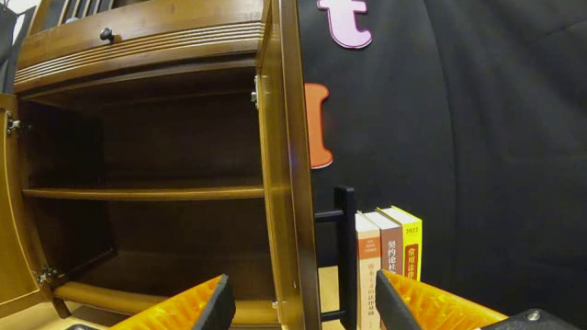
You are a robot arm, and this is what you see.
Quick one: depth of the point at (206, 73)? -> The estimated depth of the point at (206, 73) from the camera is 18.6 inches.
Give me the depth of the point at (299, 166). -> The estimated depth of the point at (299, 166) from the camera is 6.3 inches.
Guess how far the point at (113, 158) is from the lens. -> In this image, the depth of the point at (113, 158) is roughly 30.3 inches.
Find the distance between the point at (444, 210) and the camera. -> From where the picture was taken, the point at (444, 210) is about 39.1 inches away.
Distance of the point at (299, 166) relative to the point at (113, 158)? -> The Euclidean distance from the point at (113, 158) to the point at (299, 166) measures 32.3 inches.
